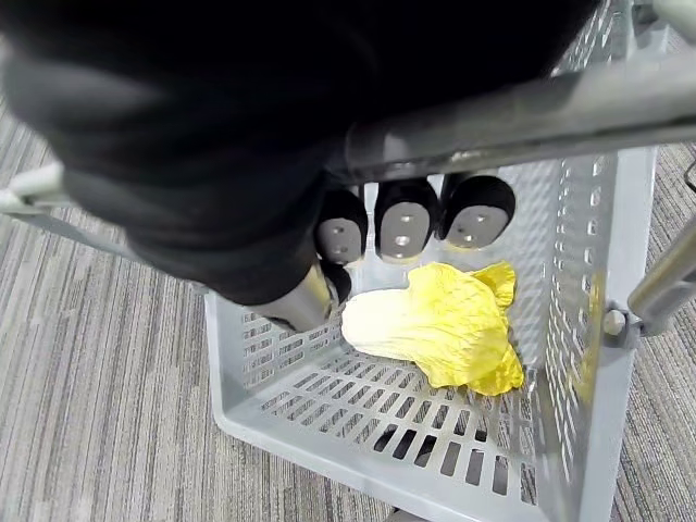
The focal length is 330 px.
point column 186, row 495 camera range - 58.9 cm
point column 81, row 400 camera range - 70.3 cm
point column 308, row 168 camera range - 6.1 cm
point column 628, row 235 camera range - 13.5 cm
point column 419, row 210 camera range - 8.2 cm
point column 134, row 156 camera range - 4.7 cm
